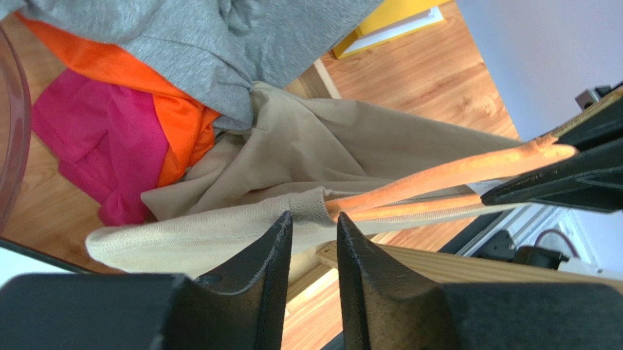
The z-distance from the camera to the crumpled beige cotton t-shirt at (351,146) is 0.396 m.
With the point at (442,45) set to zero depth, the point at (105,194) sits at -0.257 m.
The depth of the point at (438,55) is 0.622 m.
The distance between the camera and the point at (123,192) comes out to 0.355 m.
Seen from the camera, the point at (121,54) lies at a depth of 0.287 m.
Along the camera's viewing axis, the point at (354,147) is 0.395 m out.
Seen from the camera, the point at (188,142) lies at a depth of 0.327 m.
